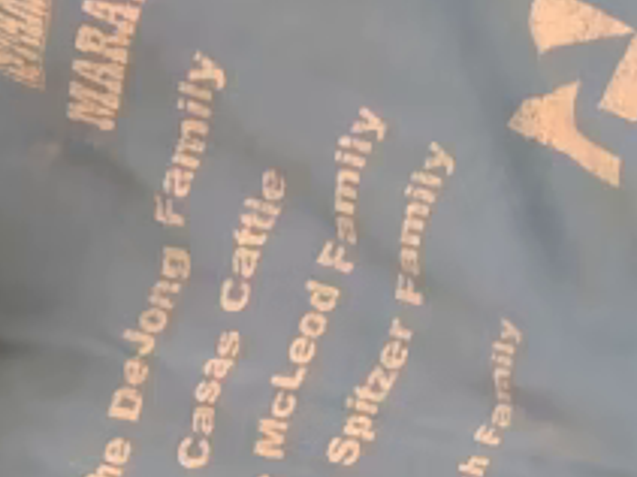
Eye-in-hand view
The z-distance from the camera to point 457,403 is 26.6 cm.
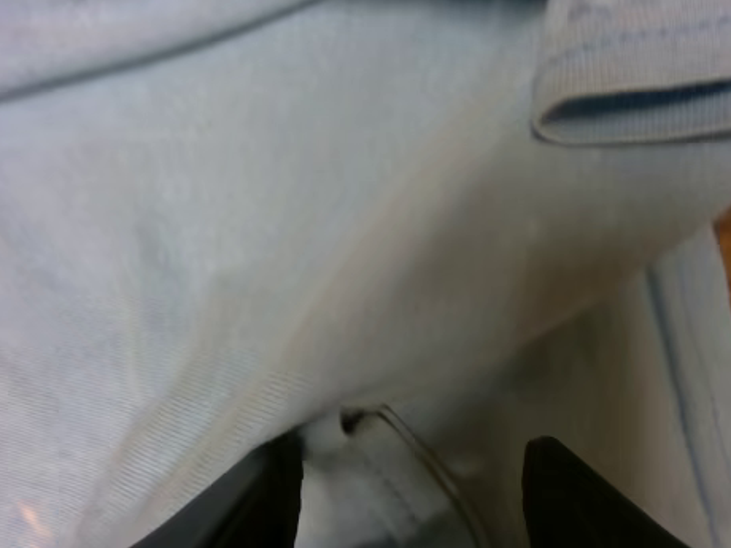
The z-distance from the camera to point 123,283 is 13.1 cm.
